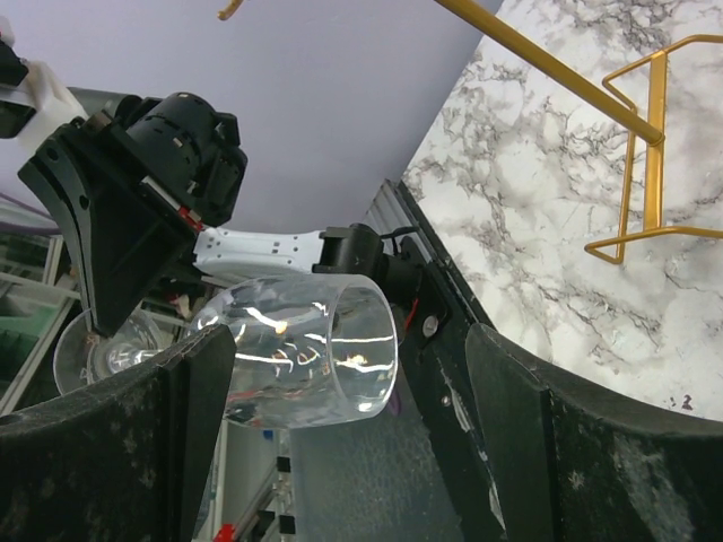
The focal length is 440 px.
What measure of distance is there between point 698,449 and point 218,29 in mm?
776

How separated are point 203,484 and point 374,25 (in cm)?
73.6

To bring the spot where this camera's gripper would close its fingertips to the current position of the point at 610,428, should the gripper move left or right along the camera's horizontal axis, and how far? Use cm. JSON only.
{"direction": "right", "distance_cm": 3.9}

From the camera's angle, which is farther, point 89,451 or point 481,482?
point 481,482

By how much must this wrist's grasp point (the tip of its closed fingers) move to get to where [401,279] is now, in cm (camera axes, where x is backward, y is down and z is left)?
(-44.8, -1.2, -5.5)

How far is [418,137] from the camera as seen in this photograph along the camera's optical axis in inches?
32.20

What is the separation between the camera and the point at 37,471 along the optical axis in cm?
6.1

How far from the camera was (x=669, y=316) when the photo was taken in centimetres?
31.7

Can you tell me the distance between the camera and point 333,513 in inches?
25.63

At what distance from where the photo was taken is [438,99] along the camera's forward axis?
0.783m

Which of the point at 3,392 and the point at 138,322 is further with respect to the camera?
the point at 3,392

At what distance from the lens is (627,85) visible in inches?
16.19

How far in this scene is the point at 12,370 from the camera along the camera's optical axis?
212.2cm

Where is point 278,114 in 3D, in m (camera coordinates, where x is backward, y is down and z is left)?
(-0.752, -0.272, 0.147)

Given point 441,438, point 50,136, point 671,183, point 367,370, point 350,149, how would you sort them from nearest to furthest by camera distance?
1. point 367,370
2. point 50,136
3. point 671,183
4. point 441,438
5. point 350,149

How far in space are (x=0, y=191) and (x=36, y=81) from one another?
0.578 metres

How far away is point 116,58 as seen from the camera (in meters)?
0.663

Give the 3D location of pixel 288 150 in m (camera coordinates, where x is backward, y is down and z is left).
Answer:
(-0.791, -0.221, 0.137)

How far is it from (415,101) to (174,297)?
2.186 m

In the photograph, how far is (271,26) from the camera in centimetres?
67.5

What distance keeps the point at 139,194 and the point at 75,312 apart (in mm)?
2681

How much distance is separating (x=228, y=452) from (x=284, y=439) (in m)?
1.695

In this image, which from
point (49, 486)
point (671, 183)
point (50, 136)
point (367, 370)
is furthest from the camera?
point (671, 183)

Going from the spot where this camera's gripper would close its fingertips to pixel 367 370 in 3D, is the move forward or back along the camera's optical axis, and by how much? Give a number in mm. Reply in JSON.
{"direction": "forward", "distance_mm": 36}

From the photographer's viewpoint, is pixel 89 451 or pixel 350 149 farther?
pixel 350 149

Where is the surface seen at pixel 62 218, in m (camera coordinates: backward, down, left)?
(-0.275, -0.035, 0.190)

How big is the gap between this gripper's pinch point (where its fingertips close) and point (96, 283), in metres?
0.189
